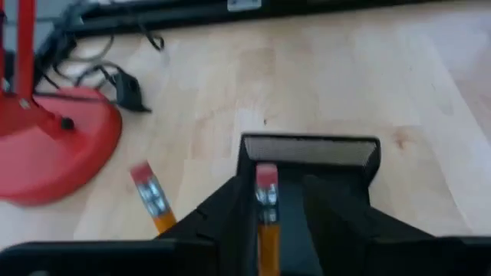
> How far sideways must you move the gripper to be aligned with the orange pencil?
0.4 centimeters left.
